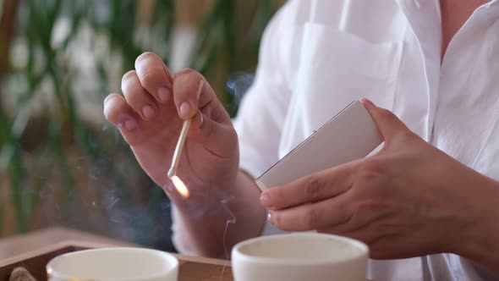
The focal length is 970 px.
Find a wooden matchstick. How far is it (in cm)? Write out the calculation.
Pixel: (182, 140)
Endpoints: (169, 178), (202, 80)
Apparent span = √((202 − 169)² + (178 − 80)²) = 103 px
Physical span ≈ 7.9 cm
Depth = focal length × physical span ÷ apparent span = 970 × 7.9 ÷ 103 = 74.4 cm
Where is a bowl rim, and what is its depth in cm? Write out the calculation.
Pixel: (299, 261)
Endpoints: (232, 251), (369, 250)
Apparent span = √((369 − 232)² + (251 − 250)²) = 137 px
Physical span ≈ 9.0 cm
Depth = focal length × physical span ÷ apparent span = 970 × 9.0 ÷ 137 = 63.7 cm
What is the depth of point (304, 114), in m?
1.039
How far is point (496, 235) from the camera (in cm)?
76.1
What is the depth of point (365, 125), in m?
0.764
